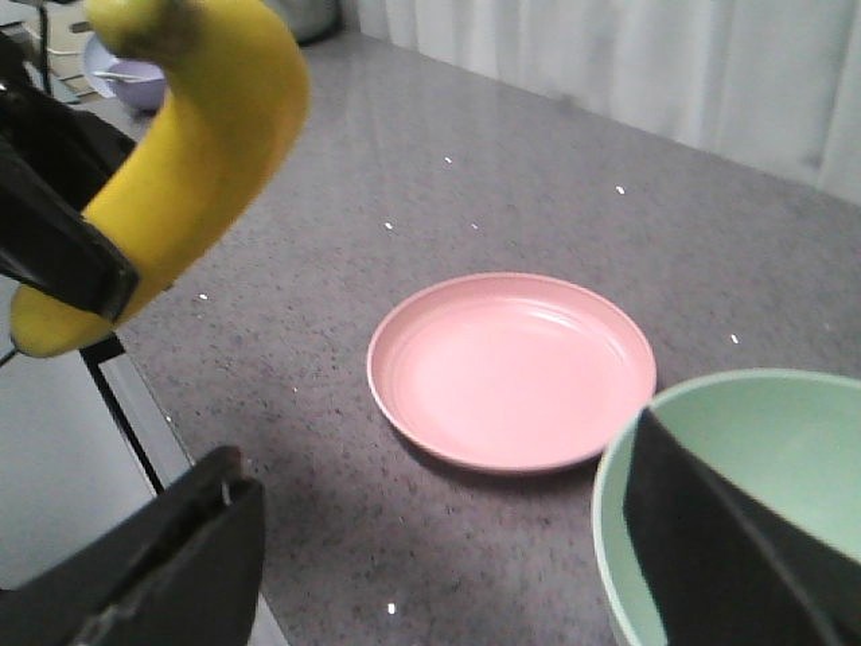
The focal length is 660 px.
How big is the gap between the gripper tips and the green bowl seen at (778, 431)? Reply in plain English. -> It measures 28.6 cm.
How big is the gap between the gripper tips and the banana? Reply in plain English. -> It measures 12.3 cm.
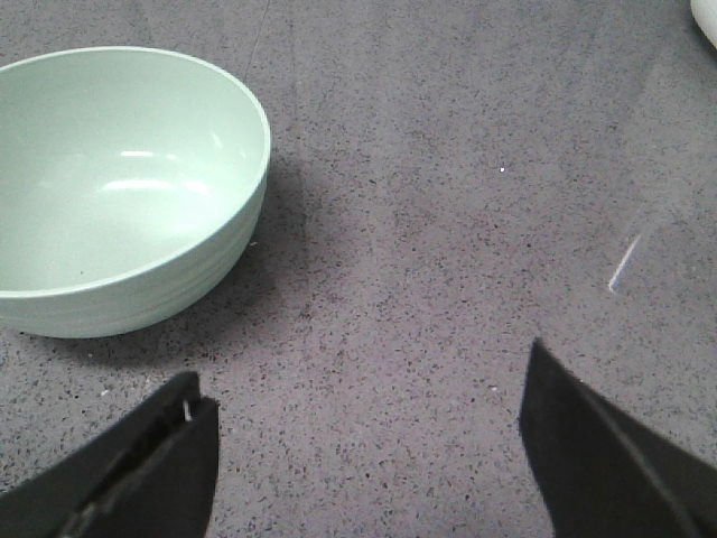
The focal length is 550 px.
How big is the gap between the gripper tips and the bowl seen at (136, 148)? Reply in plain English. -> It measures 32.1 cm.
